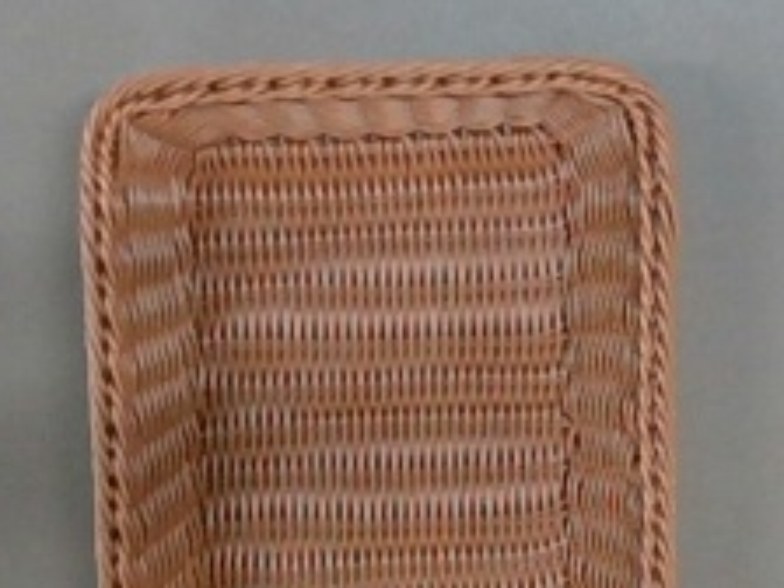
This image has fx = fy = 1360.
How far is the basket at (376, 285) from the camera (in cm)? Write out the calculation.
Physical span: about 24.2 cm
Opposite edges: (97, 467), (671, 446)
Span in pixels = sqrt((671 - 97)^2 + (467 - 446)^2) = 574 px
Distance from the camera = focal length * physical span / span in pixels = 1360 * 24.2 / 574 = 57.3 cm
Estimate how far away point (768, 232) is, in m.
0.626
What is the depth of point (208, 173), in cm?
60.9
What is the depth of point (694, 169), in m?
0.622
